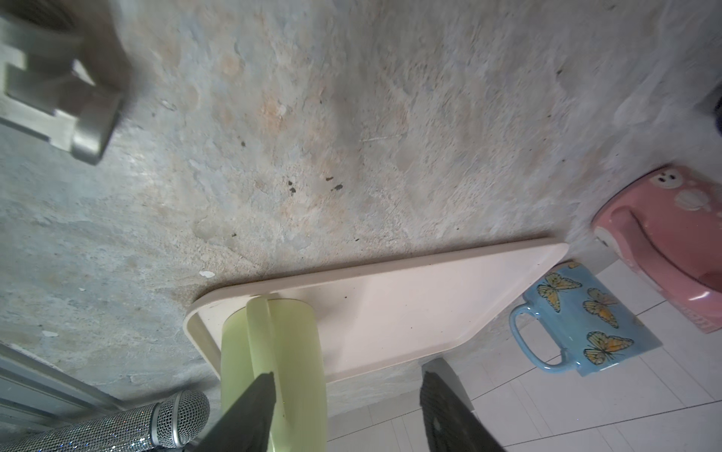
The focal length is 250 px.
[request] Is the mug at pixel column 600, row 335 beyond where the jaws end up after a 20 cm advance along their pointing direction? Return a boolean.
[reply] false
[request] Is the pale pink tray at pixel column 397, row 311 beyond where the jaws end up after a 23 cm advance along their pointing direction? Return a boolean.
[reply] false
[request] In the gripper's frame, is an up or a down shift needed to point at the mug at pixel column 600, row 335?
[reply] down
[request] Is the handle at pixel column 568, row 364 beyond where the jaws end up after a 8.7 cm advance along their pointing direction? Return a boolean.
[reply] true
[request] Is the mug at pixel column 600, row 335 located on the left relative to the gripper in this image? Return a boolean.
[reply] false
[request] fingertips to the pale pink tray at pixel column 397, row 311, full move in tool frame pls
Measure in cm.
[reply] 6.1 cm right / 11.9 cm down / 17.2 cm forward
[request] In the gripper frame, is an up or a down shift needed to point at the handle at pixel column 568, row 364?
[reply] down
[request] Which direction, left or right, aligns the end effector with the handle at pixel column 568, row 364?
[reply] right
